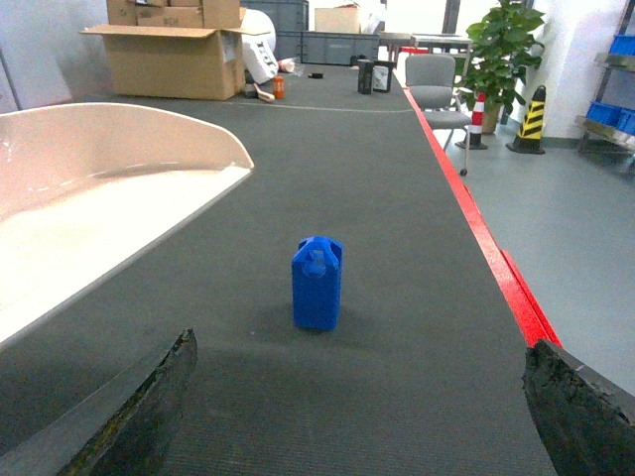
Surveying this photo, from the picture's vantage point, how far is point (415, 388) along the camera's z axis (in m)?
0.351

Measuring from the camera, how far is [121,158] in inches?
14.51

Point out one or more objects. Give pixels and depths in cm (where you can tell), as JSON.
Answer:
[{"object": "striped post", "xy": [535, 119]}, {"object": "red strip", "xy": [496, 258], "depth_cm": 56.0}, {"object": "tray", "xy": [100, 198], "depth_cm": 33.8}, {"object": "plant", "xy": [506, 45]}, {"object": "chair", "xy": [432, 74]}, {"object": "cardboard box", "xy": [174, 55]}]

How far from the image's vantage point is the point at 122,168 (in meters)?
0.370

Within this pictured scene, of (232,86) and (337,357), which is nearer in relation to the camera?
(337,357)

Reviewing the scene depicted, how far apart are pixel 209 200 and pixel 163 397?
0.760 feet

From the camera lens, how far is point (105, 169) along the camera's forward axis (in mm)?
367

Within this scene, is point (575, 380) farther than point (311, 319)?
No

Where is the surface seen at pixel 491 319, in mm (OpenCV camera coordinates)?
(185, 82, 437)

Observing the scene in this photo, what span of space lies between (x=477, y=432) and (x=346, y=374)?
4.59 inches

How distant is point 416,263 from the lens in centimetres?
53.9

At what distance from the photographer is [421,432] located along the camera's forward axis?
313 mm

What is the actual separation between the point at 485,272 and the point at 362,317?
200mm

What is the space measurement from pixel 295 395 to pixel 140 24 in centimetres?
159.3

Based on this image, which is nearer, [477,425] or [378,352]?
[477,425]

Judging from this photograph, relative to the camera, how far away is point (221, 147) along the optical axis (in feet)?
1.156

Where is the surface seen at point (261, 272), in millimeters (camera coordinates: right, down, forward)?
(-79, 34, 509)

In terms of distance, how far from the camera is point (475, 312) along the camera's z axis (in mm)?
447
